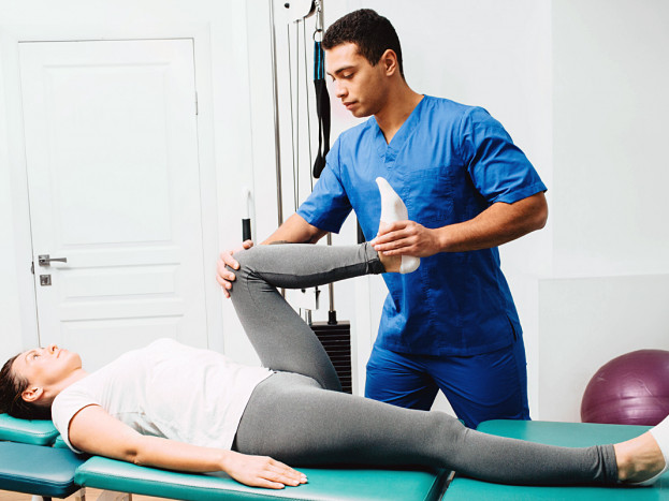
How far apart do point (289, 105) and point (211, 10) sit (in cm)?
67

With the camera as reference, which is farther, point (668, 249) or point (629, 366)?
point (668, 249)

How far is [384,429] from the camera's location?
4.18 feet

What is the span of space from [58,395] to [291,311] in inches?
22.6

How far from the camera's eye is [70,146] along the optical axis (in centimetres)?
295

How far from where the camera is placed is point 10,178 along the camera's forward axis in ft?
9.59

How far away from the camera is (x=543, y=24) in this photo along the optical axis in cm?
246

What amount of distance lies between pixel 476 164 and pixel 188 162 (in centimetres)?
180

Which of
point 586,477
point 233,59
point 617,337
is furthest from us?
point 233,59

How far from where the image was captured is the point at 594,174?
8.10 feet

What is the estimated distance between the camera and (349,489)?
1179mm

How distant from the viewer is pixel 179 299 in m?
3.04

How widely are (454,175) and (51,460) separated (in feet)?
3.75

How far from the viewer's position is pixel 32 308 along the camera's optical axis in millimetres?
2970

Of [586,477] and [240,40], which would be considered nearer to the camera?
[586,477]

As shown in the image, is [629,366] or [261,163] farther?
[261,163]

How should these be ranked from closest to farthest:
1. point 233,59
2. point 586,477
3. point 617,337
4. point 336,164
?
1. point 586,477
2. point 336,164
3. point 617,337
4. point 233,59

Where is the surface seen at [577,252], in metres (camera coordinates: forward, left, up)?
(2.48, -0.94, -0.01)

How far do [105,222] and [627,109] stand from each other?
229 cm

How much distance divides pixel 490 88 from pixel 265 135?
3.02ft

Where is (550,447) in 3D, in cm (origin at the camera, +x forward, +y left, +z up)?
(120, -41, -37)

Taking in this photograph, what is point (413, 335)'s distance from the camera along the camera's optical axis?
5.31 ft

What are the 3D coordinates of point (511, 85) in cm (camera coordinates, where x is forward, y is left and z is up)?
(254, -70, 66)
